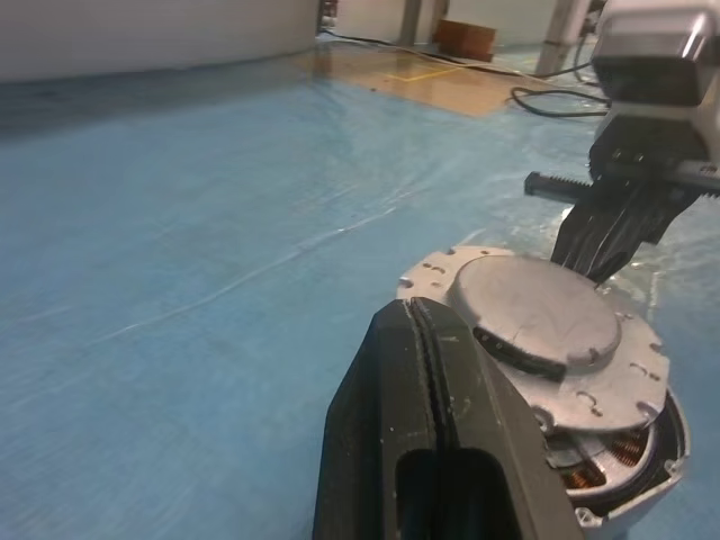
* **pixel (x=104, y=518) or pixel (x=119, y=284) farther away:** Pixel (x=119, y=284).
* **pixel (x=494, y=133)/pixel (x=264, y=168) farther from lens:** Pixel (x=494, y=133).
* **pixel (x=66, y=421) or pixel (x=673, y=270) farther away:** Pixel (x=673, y=270).
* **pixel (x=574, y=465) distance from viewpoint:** 11.2 cm.
